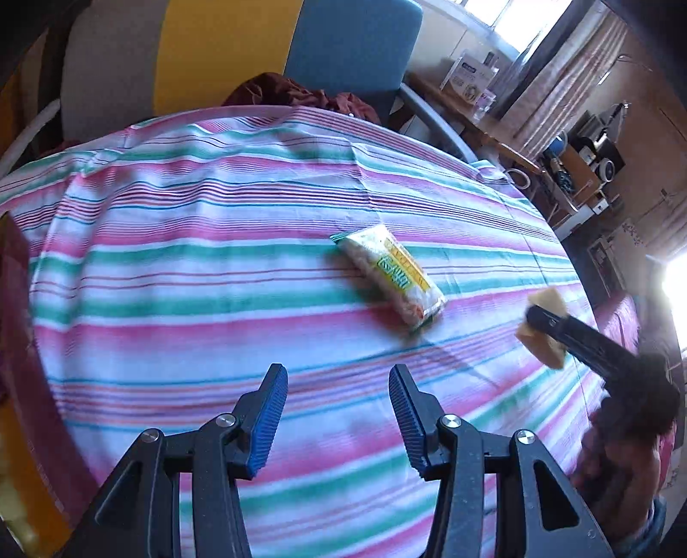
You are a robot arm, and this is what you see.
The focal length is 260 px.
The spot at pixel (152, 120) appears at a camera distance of 0.27 meters.
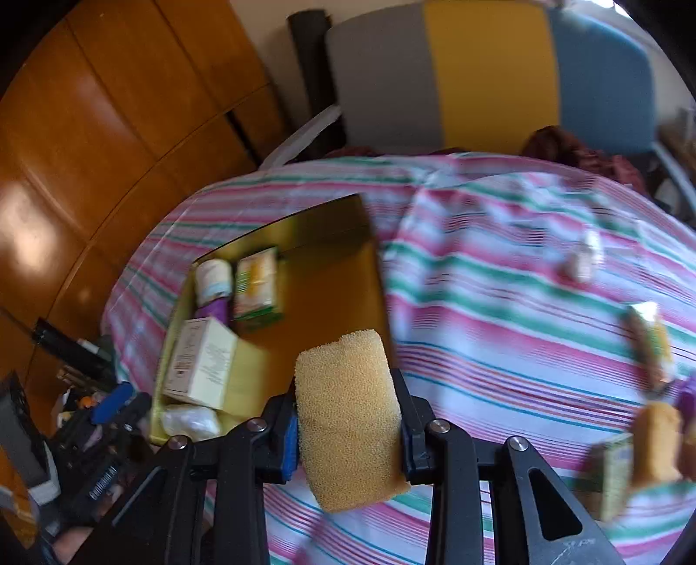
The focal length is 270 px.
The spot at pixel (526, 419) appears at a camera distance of 0.17 meters.
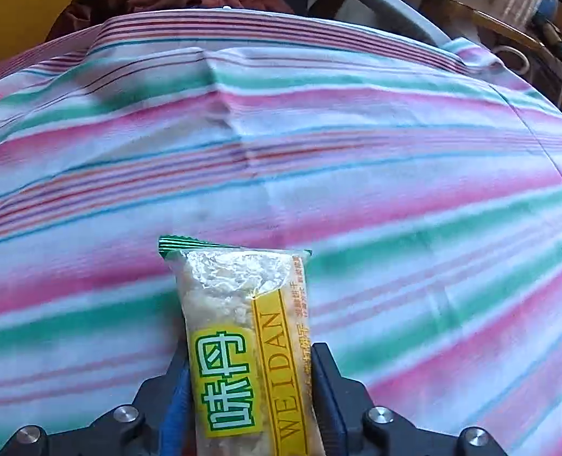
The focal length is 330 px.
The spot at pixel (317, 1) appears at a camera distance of 0.93 meters.
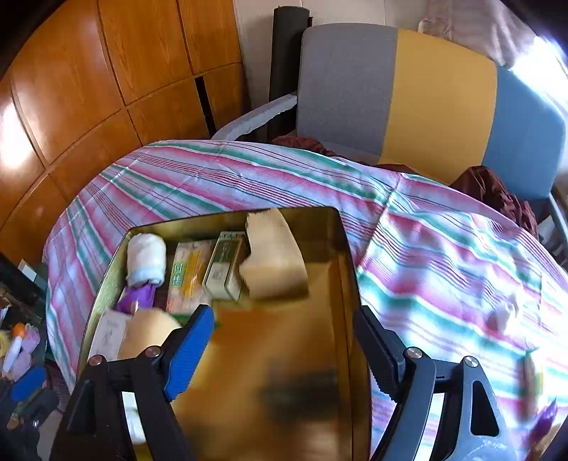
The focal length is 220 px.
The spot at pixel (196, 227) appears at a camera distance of 0.25 meters.
